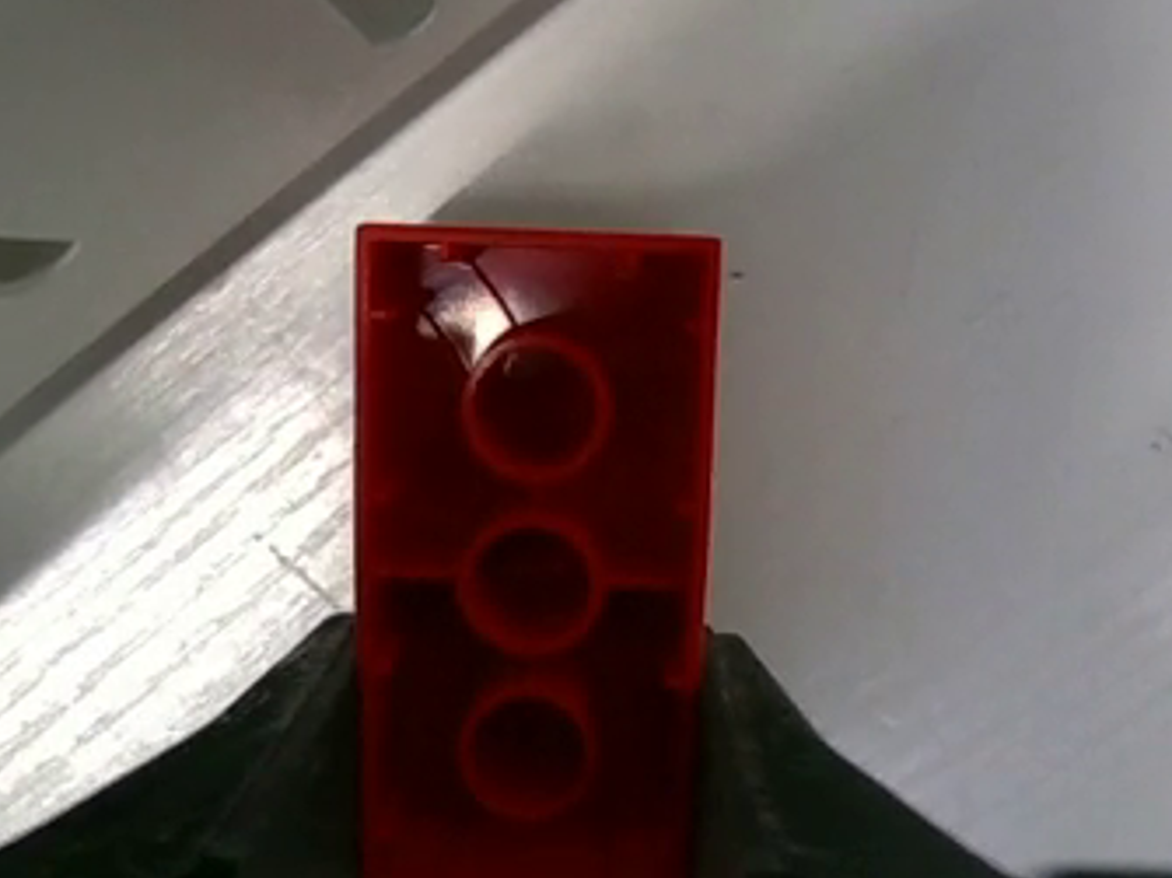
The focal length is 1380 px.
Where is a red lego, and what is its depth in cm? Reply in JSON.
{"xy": [530, 362], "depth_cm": 12.0}
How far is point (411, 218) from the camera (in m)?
0.150
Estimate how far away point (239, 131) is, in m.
0.103
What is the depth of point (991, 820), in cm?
16.0
